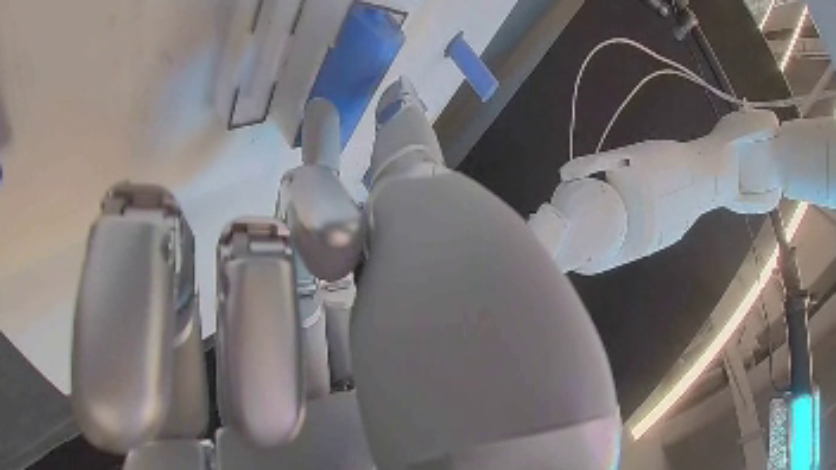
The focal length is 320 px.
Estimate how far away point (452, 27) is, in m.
0.224
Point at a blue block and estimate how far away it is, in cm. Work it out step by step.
Pixel: (359, 62)
Edges: (326, 59), (379, 85)
Apparent size = sqrt((379 - 326)^2 + (85 - 59)^2) = 59 px
Physical size: about 2.4 cm
Distance from the camera = focal length * physical size / apparent size = 320 * 2.4 / 59 = 13.0 cm
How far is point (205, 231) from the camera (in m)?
0.175
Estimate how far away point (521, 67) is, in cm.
52.3
